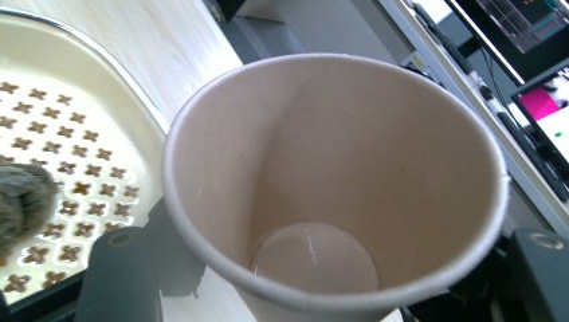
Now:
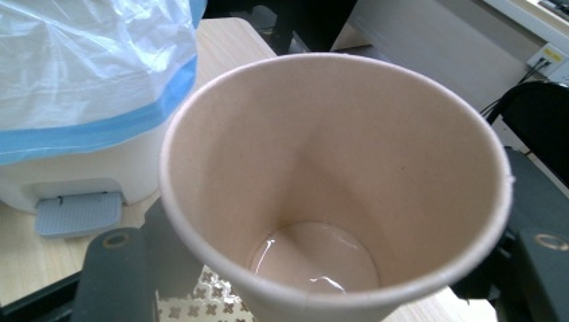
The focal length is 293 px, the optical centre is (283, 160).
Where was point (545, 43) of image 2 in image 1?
[414, 50]
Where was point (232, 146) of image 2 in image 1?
moved
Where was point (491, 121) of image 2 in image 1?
hidden
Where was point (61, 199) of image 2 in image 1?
out of view
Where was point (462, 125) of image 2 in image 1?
on the gripper
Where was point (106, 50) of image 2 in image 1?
out of view
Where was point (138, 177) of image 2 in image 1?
out of view
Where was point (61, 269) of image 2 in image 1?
out of view
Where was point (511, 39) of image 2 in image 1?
[393, 41]
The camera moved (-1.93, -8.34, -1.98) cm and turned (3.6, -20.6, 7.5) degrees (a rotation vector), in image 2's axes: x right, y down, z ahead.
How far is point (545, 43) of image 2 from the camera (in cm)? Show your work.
Match in image 1: (414, 50)
Lens distortion: small
Without the rotation = (414, 50) rotated by (-3.6, 20.6, -7.5) degrees = (545, 17)
Parallax in y = 17 − 43 = -26 px
Pixels from centre = 17 − 160 = -143 px
Depth = (focal length × move down − pixels from centre × move ahead) / parallax = (293 × (-8.34) − (-143) × (-1.98)) / (-26) = (-2443.62 − 283.14) / (-26) = -2726.76 / (-26) = 104.9 cm
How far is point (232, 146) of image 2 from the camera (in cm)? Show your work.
Match in image 1: it moved, so can't triangulate
Depth by eye ≈ 9.6 cm
